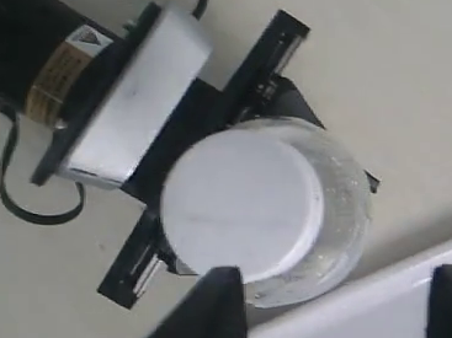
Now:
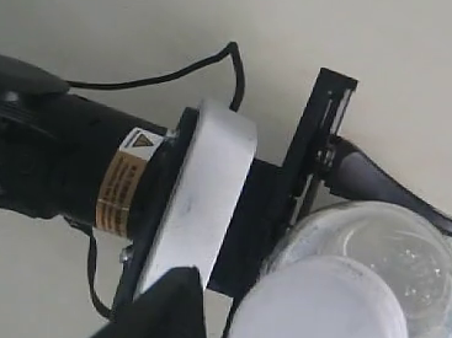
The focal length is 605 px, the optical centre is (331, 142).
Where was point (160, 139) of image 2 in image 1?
[109, 41]
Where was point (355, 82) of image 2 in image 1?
[306, 30]
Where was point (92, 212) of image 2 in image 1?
[24, 97]
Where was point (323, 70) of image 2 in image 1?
[280, 12]
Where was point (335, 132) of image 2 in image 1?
[278, 72]
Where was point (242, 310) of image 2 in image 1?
[183, 158]
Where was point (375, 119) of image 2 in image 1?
[313, 80]
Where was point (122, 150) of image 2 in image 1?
[69, 42]
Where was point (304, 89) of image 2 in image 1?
[253, 37]
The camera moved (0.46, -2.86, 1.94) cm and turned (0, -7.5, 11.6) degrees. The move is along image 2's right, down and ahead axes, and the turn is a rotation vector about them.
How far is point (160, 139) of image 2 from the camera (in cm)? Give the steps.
In image 1: (109, 41)
Lens distortion: small
Without the rotation = (109, 41) rotated by (0, 7.5, -11.6) degrees = (180, 82)
Parallax in y = 82 - 139 = -57 px
Pixels from centre = 82 - 142 = -60 px
Depth = (focal length × move down - pixels from centre × move ahead) / parallax = (605 × (-2.86) - (-60) × 1.94) / (-57) = (-1730.3 - (-116.4)) / (-57) = -1613.9 / (-57) = 28.3 cm
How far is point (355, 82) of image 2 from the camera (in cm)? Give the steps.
In image 1: (306, 30)
Lens distortion: small
Without the rotation = (306, 30) rotated by (0, 7.5, -11.6) degrees = (363, 29)
Parallax in y = 29 - 82 = -53 px
Pixels from centre = 29 - 142 = -113 px
Depth = (focal length × move down - pixels from centre × move ahead) / parallax = (605 × (-2.86) - (-113) × 1.94) / (-53) = (-1730.3 - (-219.22)) / (-53) = -1511.08 / (-53) = 28.5 cm
